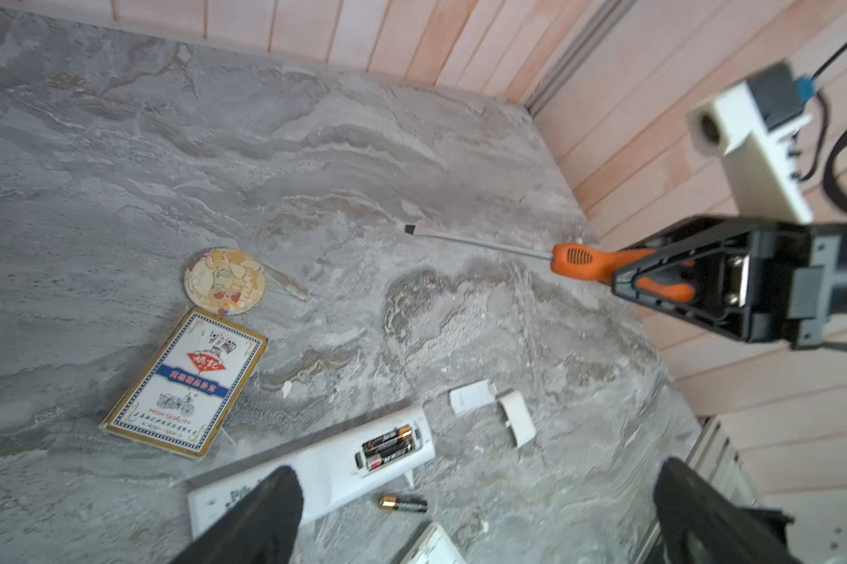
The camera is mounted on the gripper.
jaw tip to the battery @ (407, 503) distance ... 10.5 in.
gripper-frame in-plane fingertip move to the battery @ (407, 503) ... Left: 2.3 in; down: 8.7 in.
